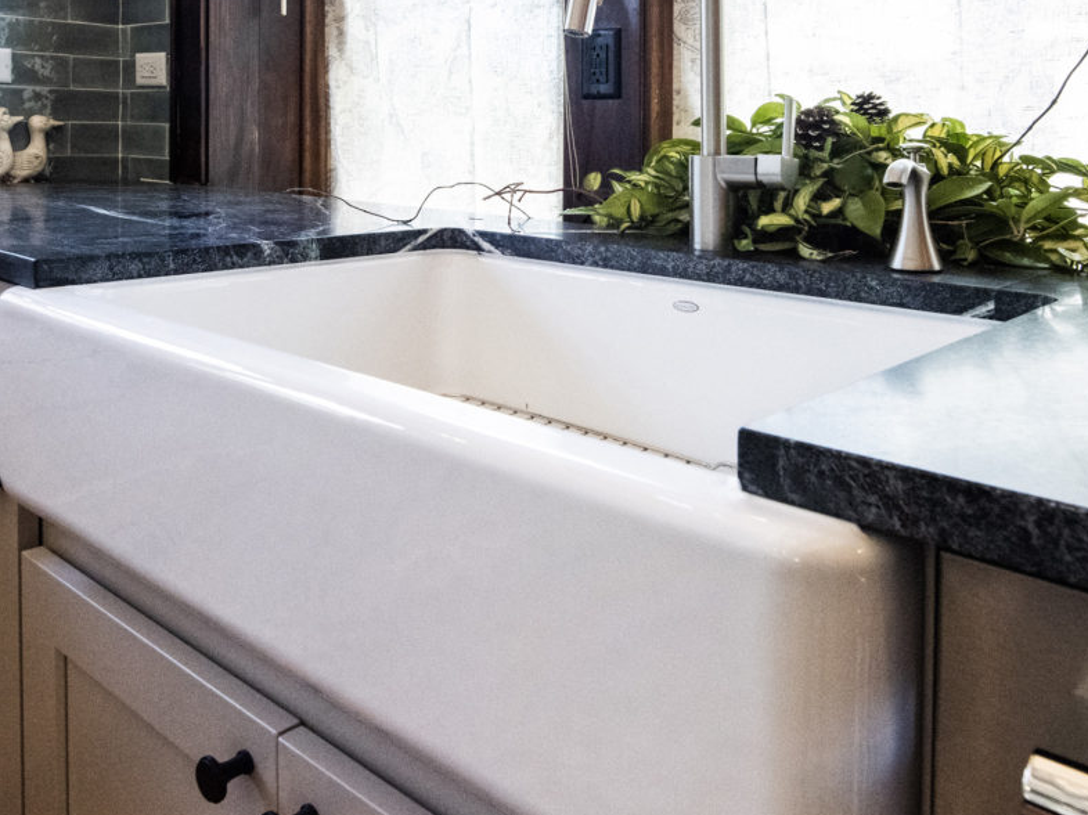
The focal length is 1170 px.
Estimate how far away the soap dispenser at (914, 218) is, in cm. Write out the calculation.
Edges: (907, 158), (916, 271)
Actual size ≈ 10.9 cm
Size in the image = sqrt((916 - 907)^2 + (271 - 158)^2) = 113 px
Depth = focal length * actual size / size in the image = 1170 * 10.9 / 113 = 112.9 cm
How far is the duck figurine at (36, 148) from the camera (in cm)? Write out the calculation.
Edges: (43, 115), (20, 183)
Actual size ≈ 15.0 cm
Size in the image = sqrt((43 - 20)^2 + (183 - 115)^2) = 72 px
Depth = focal length * actual size / size in the image = 1170 * 15.0 / 72 = 243.8 cm
